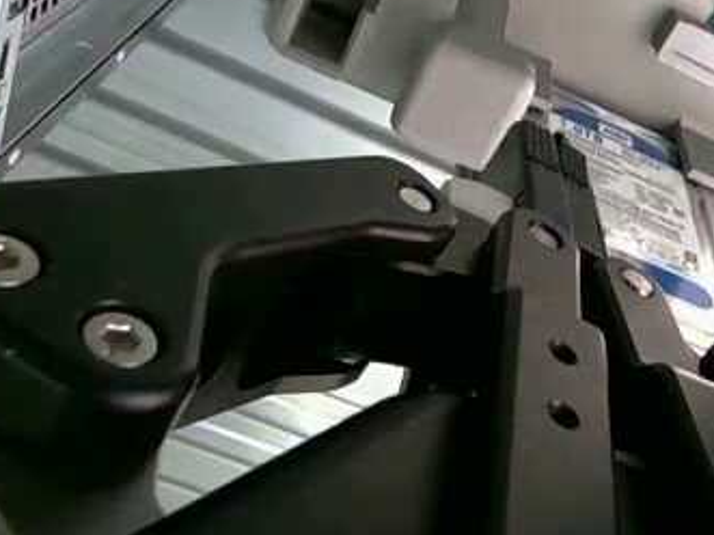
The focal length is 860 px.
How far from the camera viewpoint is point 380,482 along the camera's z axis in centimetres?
7.8

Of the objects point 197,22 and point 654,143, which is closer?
point 654,143

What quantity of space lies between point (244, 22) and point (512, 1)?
0.111 metres

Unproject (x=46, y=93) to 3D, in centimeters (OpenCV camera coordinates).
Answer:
(-8.2, -4.7, 24.1)

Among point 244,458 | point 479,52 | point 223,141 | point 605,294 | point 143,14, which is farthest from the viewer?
point 244,458

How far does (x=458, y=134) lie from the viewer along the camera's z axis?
209 mm

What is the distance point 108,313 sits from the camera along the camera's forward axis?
7.8 cm

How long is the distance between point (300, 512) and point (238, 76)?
321 millimetres

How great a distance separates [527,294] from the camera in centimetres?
10.1

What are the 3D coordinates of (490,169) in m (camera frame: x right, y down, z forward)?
(0.025, -0.018, 0.156)

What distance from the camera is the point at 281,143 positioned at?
0.389m

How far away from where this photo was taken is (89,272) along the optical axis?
8.1 centimetres

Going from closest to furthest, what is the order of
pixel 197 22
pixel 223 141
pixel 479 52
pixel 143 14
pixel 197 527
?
pixel 197 527, pixel 479 52, pixel 143 14, pixel 197 22, pixel 223 141

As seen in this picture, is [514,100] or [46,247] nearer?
[46,247]

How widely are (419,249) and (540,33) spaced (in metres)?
0.244

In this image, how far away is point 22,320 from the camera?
0.239 feet

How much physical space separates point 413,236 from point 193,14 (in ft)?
0.921

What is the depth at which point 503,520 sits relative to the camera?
68 millimetres

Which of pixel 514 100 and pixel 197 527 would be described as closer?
pixel 197 527

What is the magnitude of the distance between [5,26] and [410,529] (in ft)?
0.513

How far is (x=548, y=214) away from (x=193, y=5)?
0.856ft

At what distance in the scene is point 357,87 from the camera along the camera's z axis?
35.8cm

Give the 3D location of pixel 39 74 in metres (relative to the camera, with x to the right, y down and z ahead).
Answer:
(-0.084, -0.052, 0.243)
